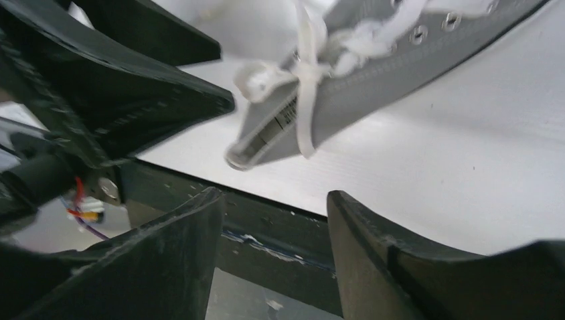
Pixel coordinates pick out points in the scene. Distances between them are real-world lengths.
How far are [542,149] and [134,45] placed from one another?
288 millimetres

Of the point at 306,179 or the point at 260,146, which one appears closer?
the point at 260,146

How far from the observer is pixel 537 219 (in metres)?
0.221

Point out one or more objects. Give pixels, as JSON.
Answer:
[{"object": "lace strand", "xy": [302, 122]}]

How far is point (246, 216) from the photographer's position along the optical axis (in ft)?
1.082

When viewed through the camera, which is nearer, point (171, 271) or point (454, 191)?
point (171, 271)

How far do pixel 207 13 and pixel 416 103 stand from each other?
18.2 centimetres

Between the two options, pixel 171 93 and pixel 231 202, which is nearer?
pixel 171 93

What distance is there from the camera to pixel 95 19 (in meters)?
0.175

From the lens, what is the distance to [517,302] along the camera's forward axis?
38 millimetres

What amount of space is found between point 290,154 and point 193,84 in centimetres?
9.0

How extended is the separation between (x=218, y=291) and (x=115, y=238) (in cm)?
37.3

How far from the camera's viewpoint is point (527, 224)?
0.738 feet

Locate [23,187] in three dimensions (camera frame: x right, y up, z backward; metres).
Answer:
(-0.312, -0.034, -0.342)

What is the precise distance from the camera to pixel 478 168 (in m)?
0.219

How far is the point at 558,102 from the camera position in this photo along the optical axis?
0.185 meters

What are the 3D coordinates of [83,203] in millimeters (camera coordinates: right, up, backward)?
(-300, -66, -428)

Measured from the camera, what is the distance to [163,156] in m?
0.335
